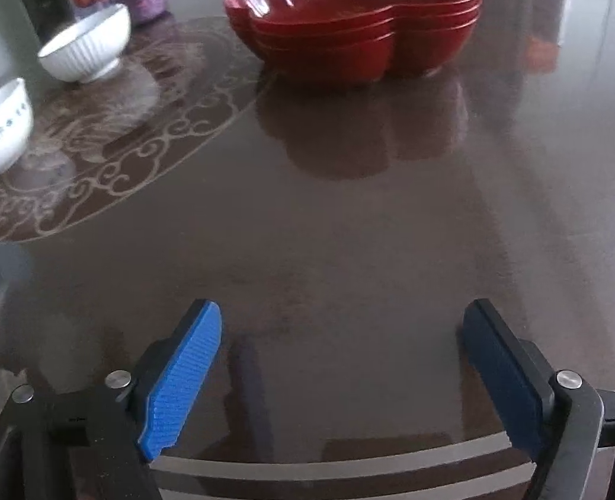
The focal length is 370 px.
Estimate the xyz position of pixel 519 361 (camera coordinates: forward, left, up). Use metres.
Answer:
(0.076, -0.051, -0.029)

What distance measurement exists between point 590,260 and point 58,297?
0.827 feet

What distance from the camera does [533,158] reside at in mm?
154

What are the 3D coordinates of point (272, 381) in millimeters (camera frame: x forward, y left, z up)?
(122, 13, -46)

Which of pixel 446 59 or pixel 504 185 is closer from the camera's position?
pixel 504 185

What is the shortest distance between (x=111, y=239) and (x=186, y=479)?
0.415ft

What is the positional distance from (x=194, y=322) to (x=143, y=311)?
0.192ft

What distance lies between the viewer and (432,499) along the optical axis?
8.9 centimetres

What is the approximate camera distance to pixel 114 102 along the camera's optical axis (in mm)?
273

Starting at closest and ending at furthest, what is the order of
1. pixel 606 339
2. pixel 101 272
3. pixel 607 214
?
pixel 606 339, pixel 607 214, pixel 101 272

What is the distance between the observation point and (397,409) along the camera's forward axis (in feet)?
0.357

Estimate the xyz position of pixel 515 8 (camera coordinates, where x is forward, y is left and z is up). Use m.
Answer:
(0.264, -0.208, 0.239)

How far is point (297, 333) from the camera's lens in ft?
0.430

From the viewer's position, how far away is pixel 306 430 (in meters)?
0.110

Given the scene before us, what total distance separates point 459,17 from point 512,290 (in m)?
0.151

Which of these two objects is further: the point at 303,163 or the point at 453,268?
the point at 303,163

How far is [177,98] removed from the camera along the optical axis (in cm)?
24.8

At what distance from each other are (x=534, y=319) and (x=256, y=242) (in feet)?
0.383

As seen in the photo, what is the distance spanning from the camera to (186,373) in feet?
0.301

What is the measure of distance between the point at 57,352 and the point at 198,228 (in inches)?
3.81

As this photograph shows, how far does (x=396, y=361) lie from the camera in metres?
0.118

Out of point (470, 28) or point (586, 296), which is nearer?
point (586, 296)

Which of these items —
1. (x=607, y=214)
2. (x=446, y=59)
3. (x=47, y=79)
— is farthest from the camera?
(x=47, y=79)
